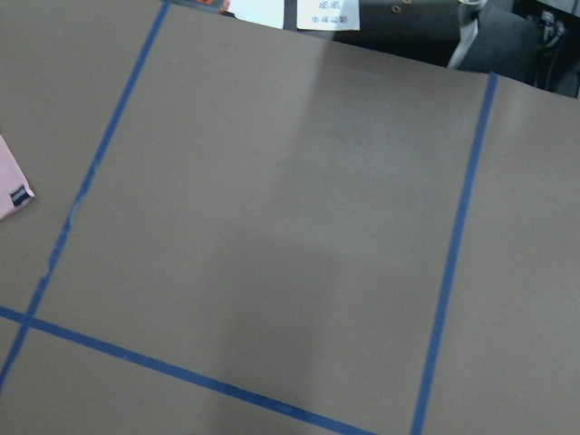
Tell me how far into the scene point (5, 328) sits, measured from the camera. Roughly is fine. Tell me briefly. Around 43 cm.
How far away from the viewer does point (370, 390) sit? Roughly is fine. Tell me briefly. Estimated at 40 cm.
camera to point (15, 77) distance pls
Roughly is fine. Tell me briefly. 50 cm, roughly.
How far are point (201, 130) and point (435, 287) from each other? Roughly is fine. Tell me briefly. Roughly 31 cm.
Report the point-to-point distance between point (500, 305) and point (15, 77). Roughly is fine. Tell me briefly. 61 cm
